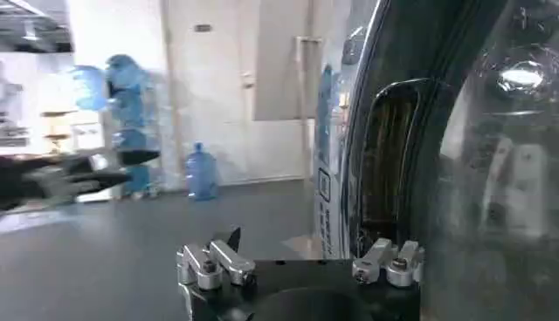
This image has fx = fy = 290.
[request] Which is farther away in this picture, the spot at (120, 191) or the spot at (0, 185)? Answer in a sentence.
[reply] Of the two, the spot at (120, 191) and the spot at (0, 185), the farther is the spot at (120, 191).
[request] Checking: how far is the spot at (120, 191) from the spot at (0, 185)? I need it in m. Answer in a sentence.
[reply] The vector from the spot at (120, 191) to the spot at (0, 185) has a length of 3.54 m.
